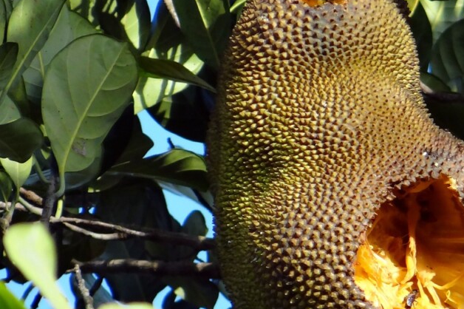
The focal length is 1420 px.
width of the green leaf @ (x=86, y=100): 6.9 cm
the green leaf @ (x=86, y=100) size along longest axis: 13.7 cm
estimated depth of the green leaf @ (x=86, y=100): 120.5 cm
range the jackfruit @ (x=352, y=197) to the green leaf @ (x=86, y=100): 26.1 cm
